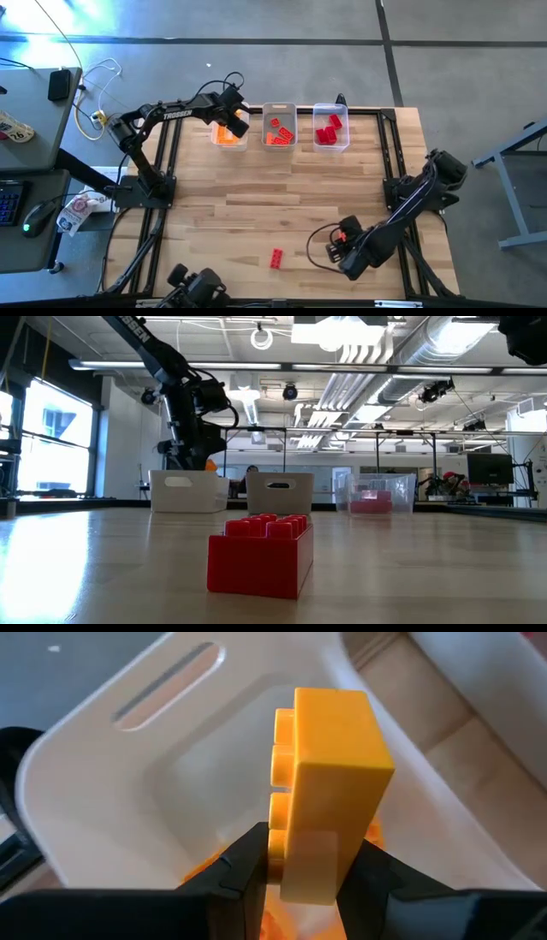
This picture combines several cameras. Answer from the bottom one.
Tell me the sideways offset of the white bin at 110,778 relative to the end effector. Reply in plain English.
Answer:
To line the gripper up with the white bin at 110,778, it needs to move 97 mm to the left.
how should the end effector move to reach the yellow block at 329,794, relative to itself
Reply in plain English.
Answer:
In gripper coordinates, the offset from the fingertips to the yellow block at 329,794 is 2 mm to the right, 32 mm up and 38 mm back.
What distance separates the white bin at 110,778 from the camera? Reply in plain English.
Answer:
The range from the camera to the white bin at 110,778 is 144 mm.
